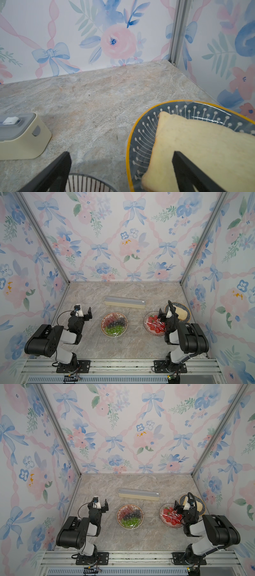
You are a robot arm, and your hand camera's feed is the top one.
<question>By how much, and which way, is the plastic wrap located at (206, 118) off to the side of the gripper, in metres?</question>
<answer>0.151 to the right</answer>
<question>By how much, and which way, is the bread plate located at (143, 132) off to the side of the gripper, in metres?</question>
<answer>0.031 to the right</answer>
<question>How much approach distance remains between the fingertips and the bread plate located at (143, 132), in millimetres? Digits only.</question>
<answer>76</answer>
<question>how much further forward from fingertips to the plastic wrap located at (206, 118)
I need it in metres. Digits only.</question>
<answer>0.098</answer>
